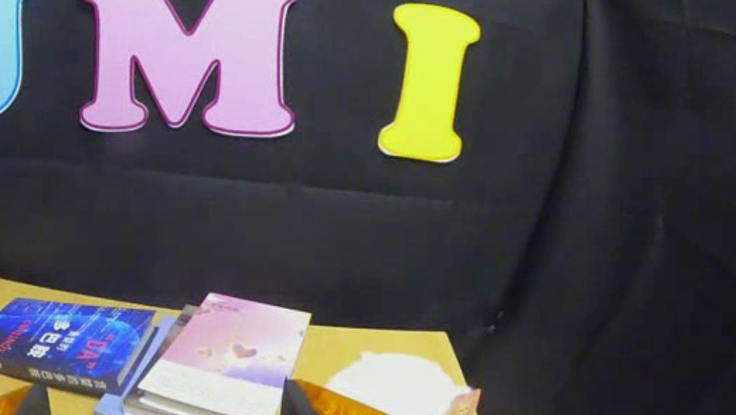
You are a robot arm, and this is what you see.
I want to know how far the spot at pixel (350, 50) is from the camera. Report lengths in centimetres.
Answer: I'd say 74.7 cm.
Along the viewing direction, how far away is the spot at pixel (361, 23) (centimetres)?
Answer: 73.5 cm.
How far into the scene is the spot at pixel (184, 125), counting from the camera (centimetres)?
Answer: Depth: 71.9 cm.
how far away is the spot at pixel (221, 163) from the camera in this shot
Report lengths in centimetres.
Answer: 75.9 cm.
